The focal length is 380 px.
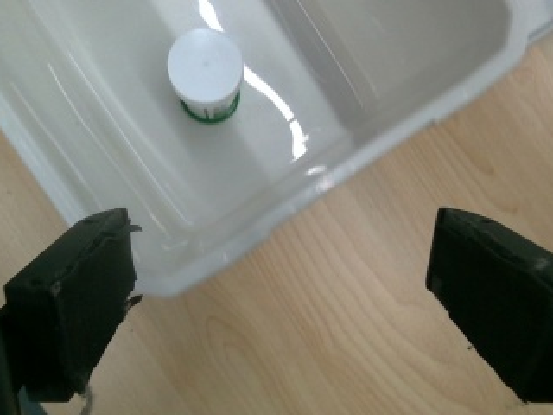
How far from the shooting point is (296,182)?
250 mm

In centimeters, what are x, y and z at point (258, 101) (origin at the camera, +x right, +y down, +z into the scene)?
(-1.3, -7.1, 25.1)

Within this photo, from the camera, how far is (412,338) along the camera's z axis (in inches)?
10.64

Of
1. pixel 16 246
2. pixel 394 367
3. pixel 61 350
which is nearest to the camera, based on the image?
pixel 61 350

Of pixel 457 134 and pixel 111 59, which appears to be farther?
pixel 457 134

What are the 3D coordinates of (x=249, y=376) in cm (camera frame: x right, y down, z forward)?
(-1.9, 11.6, 25.7)

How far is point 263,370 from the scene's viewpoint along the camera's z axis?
10.16 inches

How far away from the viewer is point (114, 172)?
24.0cm

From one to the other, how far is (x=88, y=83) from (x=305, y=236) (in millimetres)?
175

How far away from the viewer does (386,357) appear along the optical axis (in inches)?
10.57

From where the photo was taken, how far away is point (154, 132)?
0.243 meters

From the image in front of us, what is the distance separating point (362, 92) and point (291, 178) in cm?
7.7

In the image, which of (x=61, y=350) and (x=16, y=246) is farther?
(x=16, y=246)

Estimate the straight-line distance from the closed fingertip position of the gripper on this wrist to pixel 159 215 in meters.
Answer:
0.153

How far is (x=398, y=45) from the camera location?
0.844 ft

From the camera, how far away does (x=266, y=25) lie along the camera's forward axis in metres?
0.251

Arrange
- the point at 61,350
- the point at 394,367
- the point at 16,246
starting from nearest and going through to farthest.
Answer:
the point at 61,350 < the point at 16,246 < the point at 394,367

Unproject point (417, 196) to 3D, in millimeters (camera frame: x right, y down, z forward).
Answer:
(97, -8, 268)

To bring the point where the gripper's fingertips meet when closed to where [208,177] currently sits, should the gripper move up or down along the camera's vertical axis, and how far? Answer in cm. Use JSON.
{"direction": "up", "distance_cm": 2.7}

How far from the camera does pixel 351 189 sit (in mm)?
262

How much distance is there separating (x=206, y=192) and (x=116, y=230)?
166 mm

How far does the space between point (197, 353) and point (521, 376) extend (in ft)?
0.714

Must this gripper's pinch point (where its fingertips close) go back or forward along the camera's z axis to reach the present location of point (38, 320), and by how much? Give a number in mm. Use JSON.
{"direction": "back", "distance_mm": 52}

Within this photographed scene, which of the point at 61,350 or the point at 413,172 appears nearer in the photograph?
the point at 61,350

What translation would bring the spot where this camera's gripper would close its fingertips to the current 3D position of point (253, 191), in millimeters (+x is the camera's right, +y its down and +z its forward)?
(-17, -17, 139)

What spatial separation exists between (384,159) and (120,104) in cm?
18.2

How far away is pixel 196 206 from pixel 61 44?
138 mm
